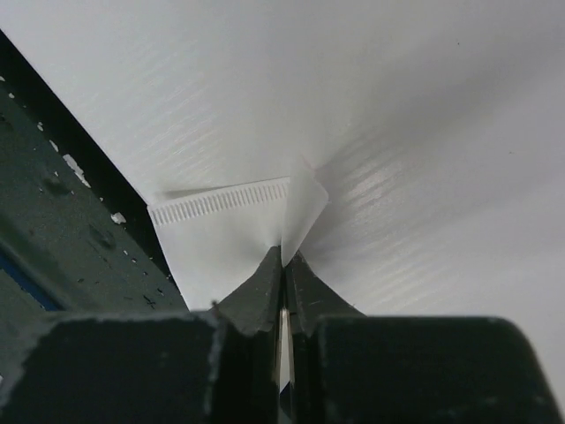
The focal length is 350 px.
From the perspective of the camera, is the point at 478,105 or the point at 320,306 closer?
the point at 320,306

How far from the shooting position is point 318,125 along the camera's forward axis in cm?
13.0

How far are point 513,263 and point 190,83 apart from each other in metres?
0.15

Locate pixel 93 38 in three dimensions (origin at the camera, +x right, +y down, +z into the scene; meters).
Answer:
(-0.068, -0.062, 0.120)

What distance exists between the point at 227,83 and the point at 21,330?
0.512ft

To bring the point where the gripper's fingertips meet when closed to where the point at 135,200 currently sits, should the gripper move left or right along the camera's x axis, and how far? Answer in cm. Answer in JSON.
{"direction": "left", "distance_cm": 6.3}

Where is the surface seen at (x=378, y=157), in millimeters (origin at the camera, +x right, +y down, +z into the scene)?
(36, -22, 134)

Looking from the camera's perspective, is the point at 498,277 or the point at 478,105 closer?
the point at 478,105

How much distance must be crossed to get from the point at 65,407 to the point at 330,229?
0.12m

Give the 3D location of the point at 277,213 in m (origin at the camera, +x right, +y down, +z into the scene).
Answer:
(-0.004, 0.000, 0.144)

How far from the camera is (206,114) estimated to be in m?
0.13

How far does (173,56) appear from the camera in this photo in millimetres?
122

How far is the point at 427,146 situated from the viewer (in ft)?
0.43

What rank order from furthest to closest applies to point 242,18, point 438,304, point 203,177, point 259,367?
point 438,304
point 203,177
point 242,18
point 259,367

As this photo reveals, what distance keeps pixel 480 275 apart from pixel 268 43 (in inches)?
5.21

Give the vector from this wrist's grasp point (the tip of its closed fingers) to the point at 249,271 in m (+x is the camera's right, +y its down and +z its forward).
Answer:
(-0.016, 0.009, 0.007)

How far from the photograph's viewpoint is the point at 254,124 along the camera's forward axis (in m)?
0.13

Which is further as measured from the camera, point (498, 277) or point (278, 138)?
point (498, 277)

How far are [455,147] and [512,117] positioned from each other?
0.073ft

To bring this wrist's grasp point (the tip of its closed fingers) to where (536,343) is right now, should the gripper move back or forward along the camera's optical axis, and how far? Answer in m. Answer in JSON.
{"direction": "forward", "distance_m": 0.019}

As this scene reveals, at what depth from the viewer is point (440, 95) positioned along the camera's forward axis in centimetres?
12.4

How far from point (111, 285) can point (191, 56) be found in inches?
4.27

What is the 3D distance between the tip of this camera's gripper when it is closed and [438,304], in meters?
0.08

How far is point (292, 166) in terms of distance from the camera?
136 millimetres

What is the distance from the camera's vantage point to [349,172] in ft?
0.45

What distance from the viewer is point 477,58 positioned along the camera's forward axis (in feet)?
0.39

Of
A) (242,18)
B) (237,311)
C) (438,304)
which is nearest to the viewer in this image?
(237,311)
